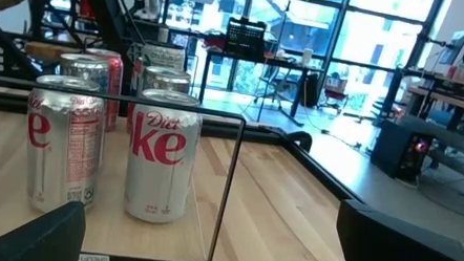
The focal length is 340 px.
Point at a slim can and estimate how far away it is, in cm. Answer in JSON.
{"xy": [66, 115], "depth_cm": 28.2}
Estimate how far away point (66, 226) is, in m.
0.093
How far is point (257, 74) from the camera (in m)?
4.118
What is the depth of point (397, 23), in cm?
403.4
